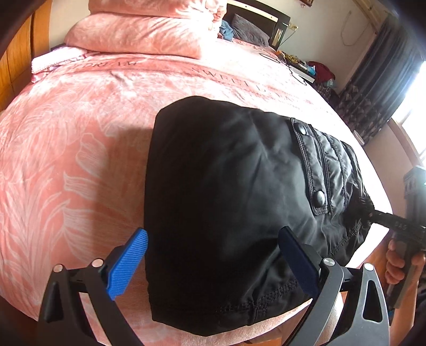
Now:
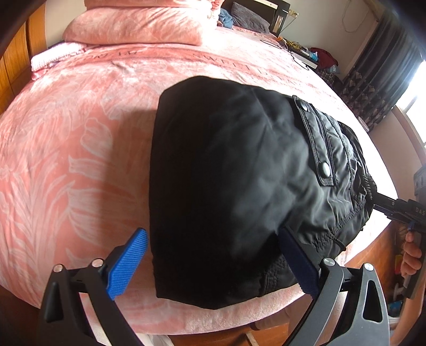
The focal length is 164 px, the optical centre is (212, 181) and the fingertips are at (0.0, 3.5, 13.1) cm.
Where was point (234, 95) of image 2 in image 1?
[231, 120]
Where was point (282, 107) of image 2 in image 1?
[279, 131]
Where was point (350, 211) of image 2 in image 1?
[343, 237]
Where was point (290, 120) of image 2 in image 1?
[287, 146]
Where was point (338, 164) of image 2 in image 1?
[335, 189]
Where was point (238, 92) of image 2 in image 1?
[235, 116]
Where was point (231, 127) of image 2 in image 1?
[226, 158]
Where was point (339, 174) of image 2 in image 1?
[334, 199]
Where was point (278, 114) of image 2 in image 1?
[275, 141]
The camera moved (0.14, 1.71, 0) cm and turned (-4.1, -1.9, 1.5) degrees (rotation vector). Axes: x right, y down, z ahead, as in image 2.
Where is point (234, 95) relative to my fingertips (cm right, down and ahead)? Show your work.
In image 1: (231, 120)
Lens distortion: too large to triangulate
Depth by eye ≈ 15.1 cm
Right of the camera ≈ 2.3 cm
Down from the camera ≈ -8.7 cm
From the fingertips = (right, down, depth) − fingertips = (2.3, -8.7, 15.1) − (0.0, 3.5, 13.1) = (2.3, -12.2, 2.0) cm
Is that point where the fingertips would close? no
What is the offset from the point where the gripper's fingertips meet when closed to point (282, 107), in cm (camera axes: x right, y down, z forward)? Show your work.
In image 1: (279, 131)
Lens distortion: too large to triangulate
Depth by eye ≈ 15.8 cm
Right of the camera ≈ 7.8 cm
Down from the camera ≈ -8.3 cm
From the fingertips = (right, down, depth) − fingertips = (7.8, -8.3, 15.8) − (0.0, 3.5, 13.1) = (7.8, -11.8, 2.7) cm
Is that point where the fingertips would close? no
